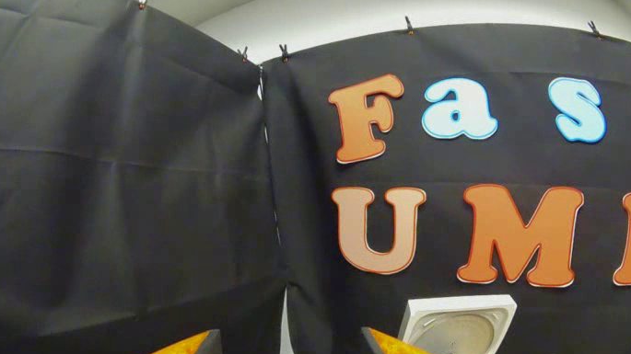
For this image, determine the depth of the surface at (403, 79).
1: 0.933 m
2: 0.239 m
3: 0.473 m
1
i need the depth for the surface at (237, 131)
1: 1.756 m
2: 0.359 m
3: 0.609 m
4: 1.034 m
4
Tell me the distance from the viewpoint to the surface at (337, 73).
1: 2.207 m
2: 4.496 m
3: 9.158 m
4: 1.083 m
4
Tell me how far it is between the surface at (188, 215) and the surface at (269, 266).
1: 0.230 m
2: 0.408 m
2
